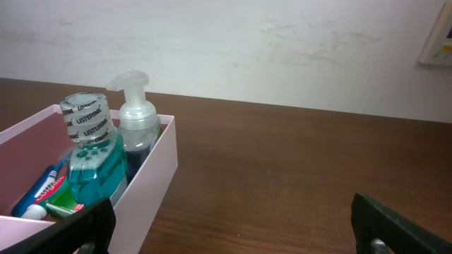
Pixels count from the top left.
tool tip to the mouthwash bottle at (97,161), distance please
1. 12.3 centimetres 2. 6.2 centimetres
1.
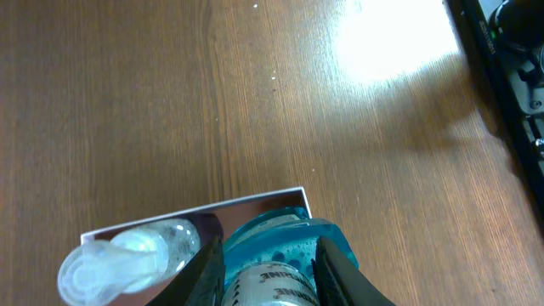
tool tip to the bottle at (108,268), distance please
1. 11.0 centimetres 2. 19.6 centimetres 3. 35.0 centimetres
1.
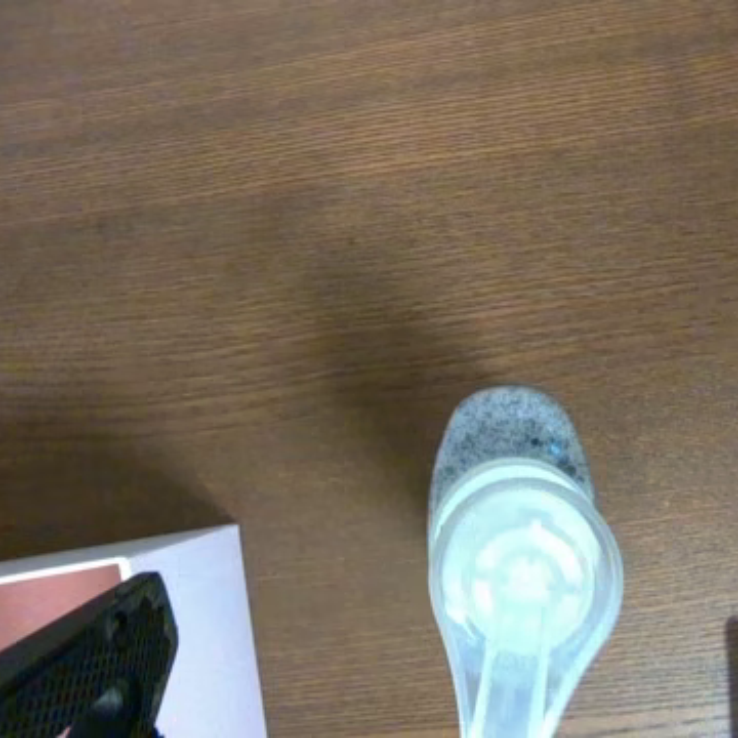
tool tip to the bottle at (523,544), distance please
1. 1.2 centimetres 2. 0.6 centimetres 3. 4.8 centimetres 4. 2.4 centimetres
3.
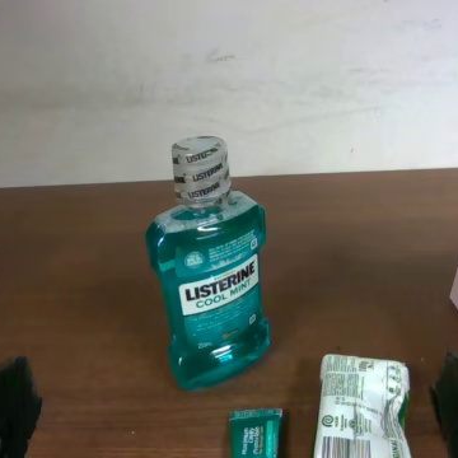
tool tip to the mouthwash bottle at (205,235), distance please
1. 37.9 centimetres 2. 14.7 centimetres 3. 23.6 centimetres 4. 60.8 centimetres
2.
